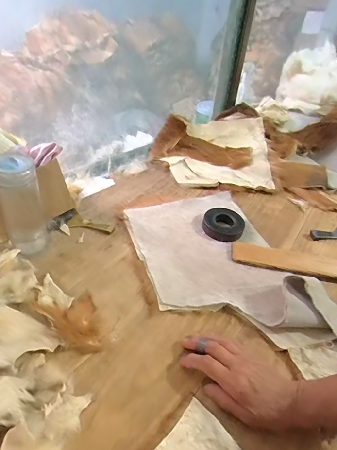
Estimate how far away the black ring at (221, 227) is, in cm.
64.5
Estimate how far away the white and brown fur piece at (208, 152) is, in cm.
85.3
